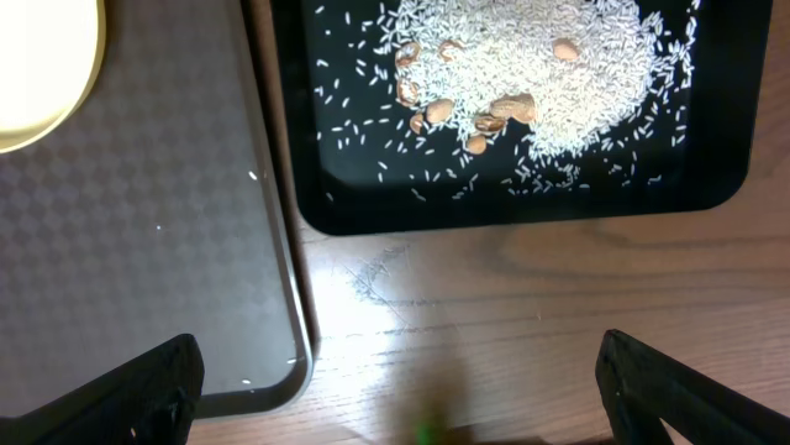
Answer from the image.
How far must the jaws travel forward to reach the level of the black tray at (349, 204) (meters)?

0.189 m

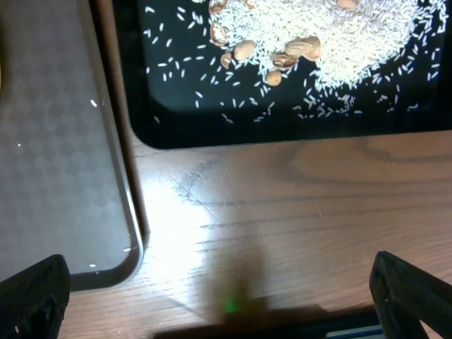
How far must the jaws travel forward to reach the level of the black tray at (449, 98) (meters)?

0.191 m

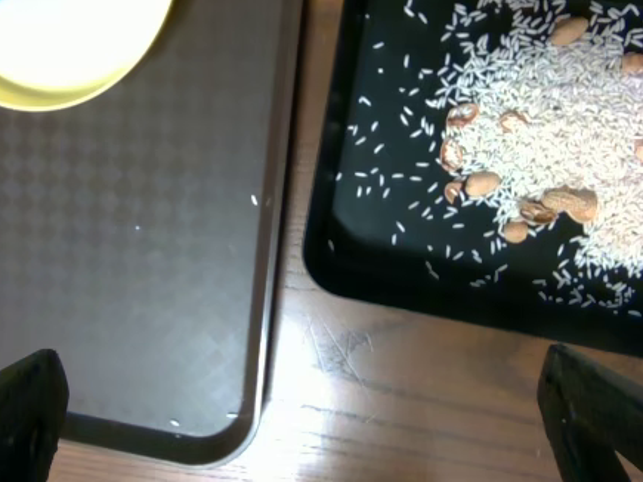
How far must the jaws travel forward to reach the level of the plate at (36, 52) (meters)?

0.244 m

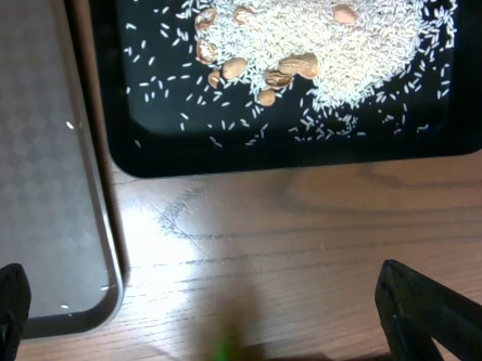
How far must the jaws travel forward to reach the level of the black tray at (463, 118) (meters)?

0.189 m

